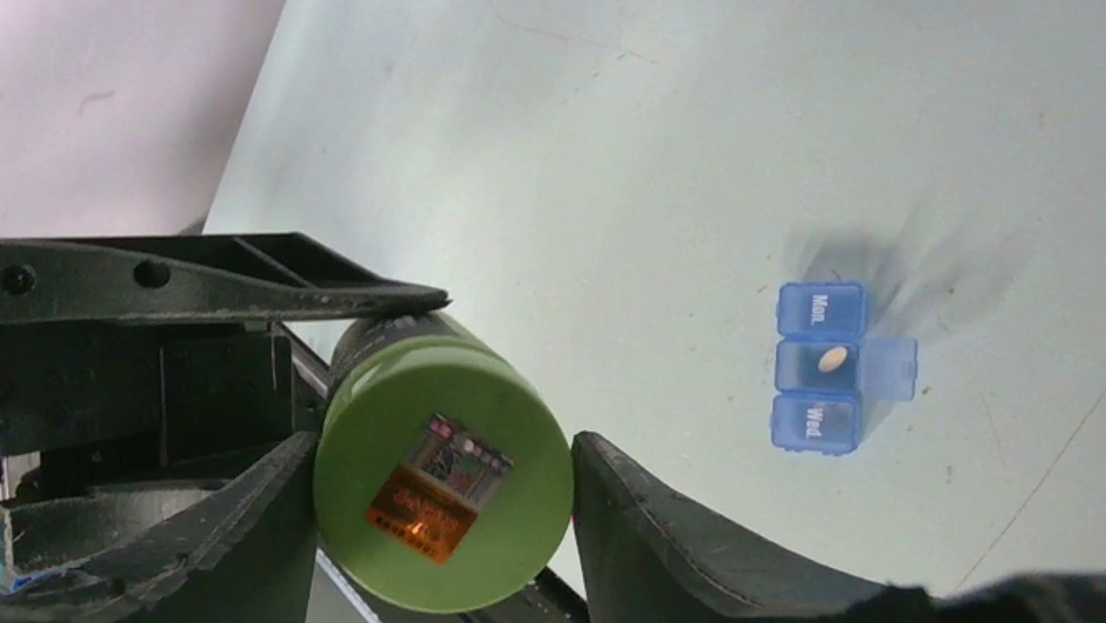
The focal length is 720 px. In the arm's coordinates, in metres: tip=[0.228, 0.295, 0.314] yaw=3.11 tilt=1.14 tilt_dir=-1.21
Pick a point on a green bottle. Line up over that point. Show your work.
Green bottle: pixel (442, 473)
Going straight down, the gripper lands at: (448, 446)
Offset right in the picture ≈ 0.009 m
Offset up in the picture ≈ -0.005 m
Picture right, in the arm's axes = (cos(yaw), sin(yaw)) = (cos(3.11), sin(3.11)) = (-1.000, 0.032)
Picture up, in the arm's axes = (-sin(yaw), cos(yaw)) = (-0.032, -1.000)
Move = offset right × picture right + offset up × picture up = 0.009 × (-1.000, 0.032) + (-0.005) × (-0.032, -1.000) = (-0.009, 0.005) m
Target = tip + move = (0.228, 0.295) + (-0.009, 0.005) = (0.219, 0.300) m
Distance to move = √((-0.009)² + 0.005²) = 0.010 m
Lined up already (within 0.02 m)? 0.010 < 0.02, so yes
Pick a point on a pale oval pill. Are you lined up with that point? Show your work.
Pale oval pill: pixel (835, 357)
Going straight down, the gripper lands at: (448, 446)
Offset right in the picture ≈ 0.019 m
Offset up in the picture ≈ 0.045 m
Picture right, in the arm's axes = (cos(yaw), sin(yaw)) = (cos(3.11), sin(3.11)) = (-1.000, 0.032)
Picture up, in the arm's axes = (-sin(yaw), cos(yaw)) = (-0.032, -1.000)
Move = offset right × picture right + offset up × picture up = 0.019 × (-1.000, 0.032) + 0.045 × (-0.032, -1.000) = (-0.020, -0.044) m
Target = tip + move = (0.228, 0.295) + (-0.020, -0.044) = (0.208, 0.251) m
Distance to move = √((-0.020)² + (-0.044)²) = 0.048 m
Lined up (within 0.02 m)? 0.048 ≥ 0.02, so no
